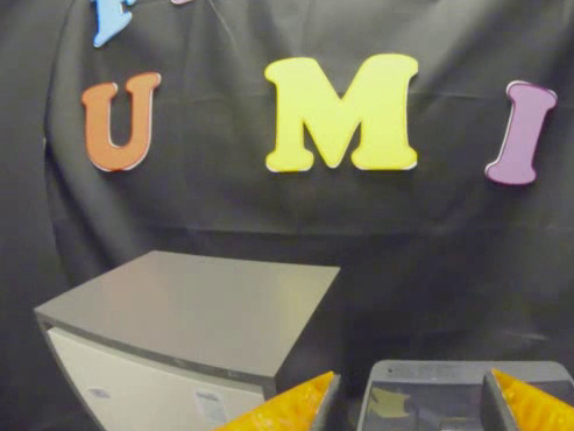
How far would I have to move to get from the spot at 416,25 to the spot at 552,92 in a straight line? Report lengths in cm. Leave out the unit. 39.0
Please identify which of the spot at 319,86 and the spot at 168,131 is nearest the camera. spot at 319,86
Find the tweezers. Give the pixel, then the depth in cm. Not found.
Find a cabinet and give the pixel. 189,355
